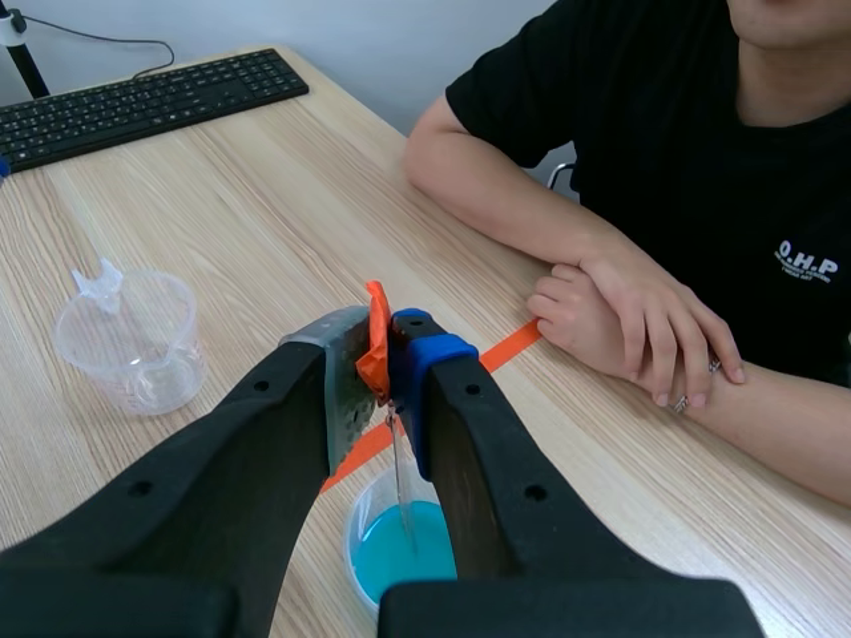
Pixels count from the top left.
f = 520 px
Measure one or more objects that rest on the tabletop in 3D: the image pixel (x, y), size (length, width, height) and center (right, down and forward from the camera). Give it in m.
clear plastic cup: [133, 334], [0.102, 0.094, 0.087], [-0.218, 0.023, 0.411] m

